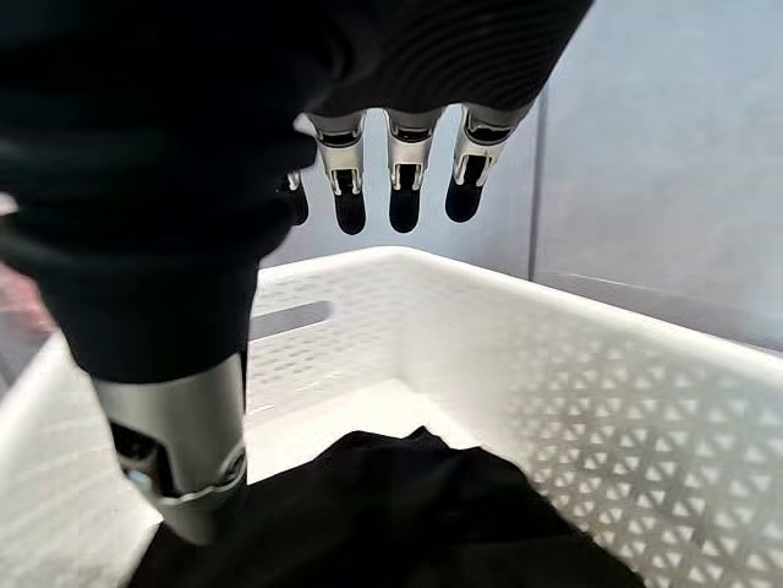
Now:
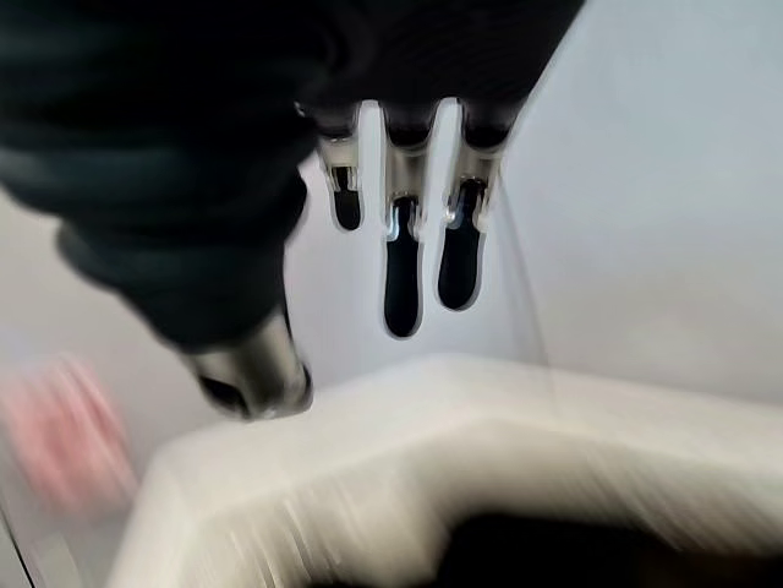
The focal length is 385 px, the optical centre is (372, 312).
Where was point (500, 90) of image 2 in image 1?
on the gripper
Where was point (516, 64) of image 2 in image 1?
on the gripper
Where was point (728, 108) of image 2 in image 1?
out of view
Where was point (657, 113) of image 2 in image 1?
out of view
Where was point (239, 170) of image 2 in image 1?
on the gripper
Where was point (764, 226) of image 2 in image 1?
out of view
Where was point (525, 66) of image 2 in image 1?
on the gripper
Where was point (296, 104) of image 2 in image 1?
on the gripper
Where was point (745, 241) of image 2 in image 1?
out of view
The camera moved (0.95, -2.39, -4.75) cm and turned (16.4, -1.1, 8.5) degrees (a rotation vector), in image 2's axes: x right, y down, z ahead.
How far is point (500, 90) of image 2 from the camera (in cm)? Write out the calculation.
In image 1: it moves with the camera, so can't triangulate
Estimated depth ≈ 7.1 cm
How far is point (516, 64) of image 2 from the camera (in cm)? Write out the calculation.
In image 1: it moves with the camera, so can't triangulate
Estimated depth ≈ 6.5 cm
